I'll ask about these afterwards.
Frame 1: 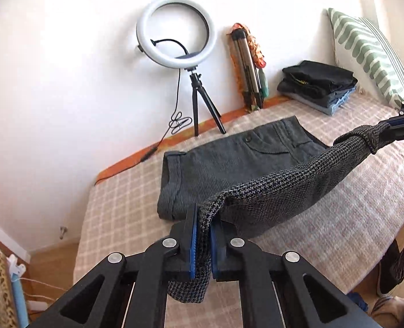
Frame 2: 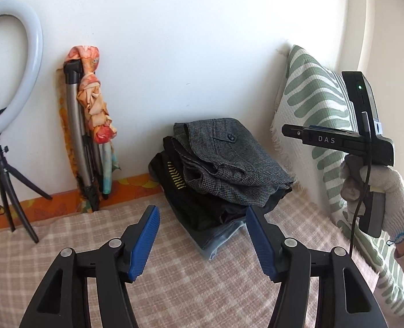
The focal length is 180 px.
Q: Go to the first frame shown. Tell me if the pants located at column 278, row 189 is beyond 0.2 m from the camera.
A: No
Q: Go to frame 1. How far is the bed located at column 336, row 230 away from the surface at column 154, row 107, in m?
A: 0.607 m
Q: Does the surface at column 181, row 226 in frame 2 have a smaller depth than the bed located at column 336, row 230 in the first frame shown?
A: No
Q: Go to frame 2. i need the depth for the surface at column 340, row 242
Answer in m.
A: 0.340 m
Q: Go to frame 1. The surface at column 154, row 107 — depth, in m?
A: 0.572 m
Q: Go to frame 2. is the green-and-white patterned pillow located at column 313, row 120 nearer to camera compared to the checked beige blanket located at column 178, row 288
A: No
